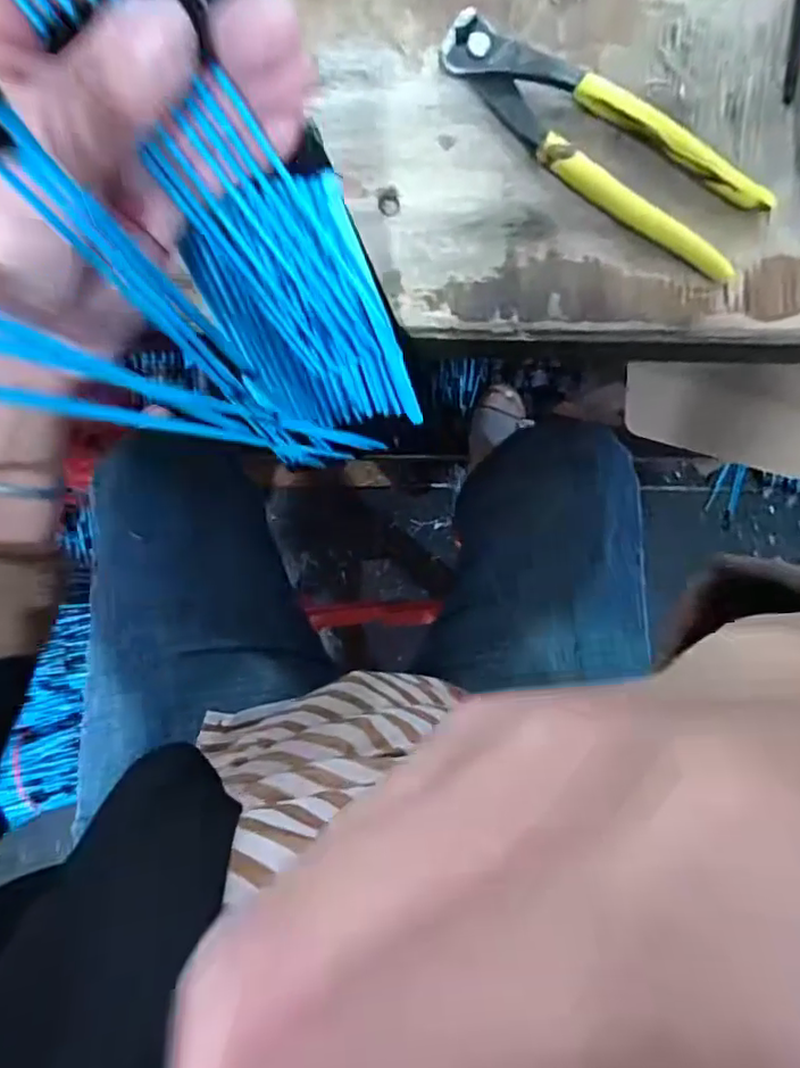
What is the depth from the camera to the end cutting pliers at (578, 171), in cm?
29.2
